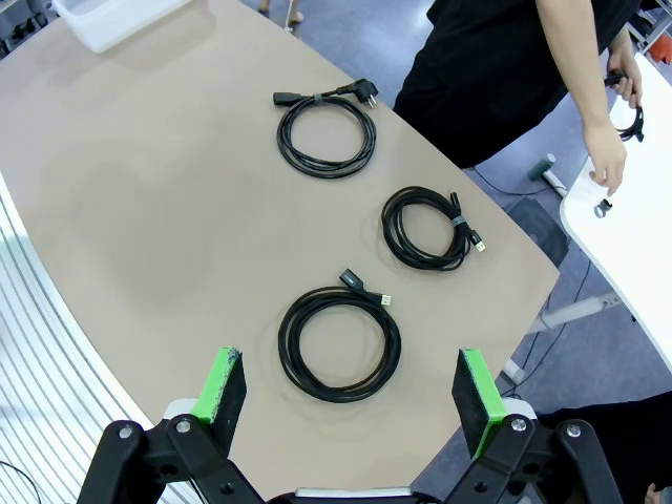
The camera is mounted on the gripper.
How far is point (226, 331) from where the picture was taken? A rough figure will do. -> 47 cm
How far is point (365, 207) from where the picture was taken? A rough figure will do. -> 55 cm
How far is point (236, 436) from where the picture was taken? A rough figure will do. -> 43 cm
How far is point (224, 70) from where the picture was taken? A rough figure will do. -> 60 cm
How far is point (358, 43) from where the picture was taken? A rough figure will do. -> 190 cm
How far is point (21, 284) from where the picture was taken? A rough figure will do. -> 56 cm
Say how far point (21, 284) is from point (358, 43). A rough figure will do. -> 200 cm
